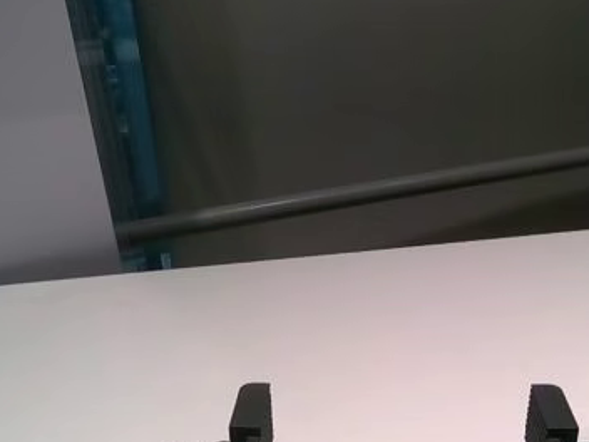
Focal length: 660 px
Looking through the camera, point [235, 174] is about 92.8 cm away.
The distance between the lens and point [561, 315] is 38.1 cm.
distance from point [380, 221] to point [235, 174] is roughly 21.2 cm
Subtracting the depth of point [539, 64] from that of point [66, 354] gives -51.9 cm.
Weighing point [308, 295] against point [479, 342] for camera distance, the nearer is point [479, 342].
